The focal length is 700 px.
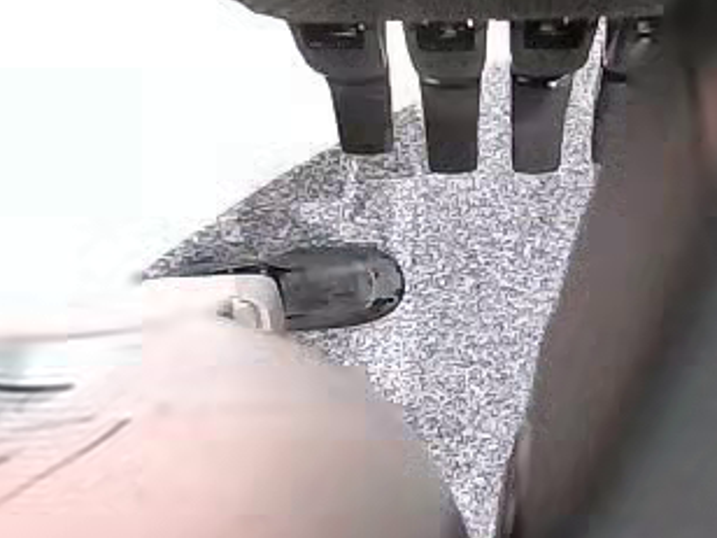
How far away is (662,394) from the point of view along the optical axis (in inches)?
2.37

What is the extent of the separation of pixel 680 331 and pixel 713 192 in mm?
13

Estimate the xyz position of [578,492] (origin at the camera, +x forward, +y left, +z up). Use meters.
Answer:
(0.074, -0.023, -0.023)

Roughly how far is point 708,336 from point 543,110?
4.78 inches

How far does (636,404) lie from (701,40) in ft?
0.106

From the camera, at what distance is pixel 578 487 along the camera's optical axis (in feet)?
0.243

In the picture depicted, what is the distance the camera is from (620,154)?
6.6 centimetres

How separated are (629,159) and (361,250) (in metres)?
0.513

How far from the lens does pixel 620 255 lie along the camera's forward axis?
6.5 centimetres

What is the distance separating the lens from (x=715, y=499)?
6.7cm

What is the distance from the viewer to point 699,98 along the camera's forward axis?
2.03 inches

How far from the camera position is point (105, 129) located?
614mm

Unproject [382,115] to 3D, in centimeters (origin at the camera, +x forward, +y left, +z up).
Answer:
(17.7, -0.6, 3.9)

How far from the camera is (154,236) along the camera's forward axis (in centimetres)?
61.7

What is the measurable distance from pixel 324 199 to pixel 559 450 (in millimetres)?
532

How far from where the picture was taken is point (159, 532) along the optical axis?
12.6 centimetres

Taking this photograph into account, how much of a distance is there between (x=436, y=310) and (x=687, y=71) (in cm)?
53.9

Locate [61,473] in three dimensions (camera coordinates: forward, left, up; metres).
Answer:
(0.134, 0.049, -0.034)
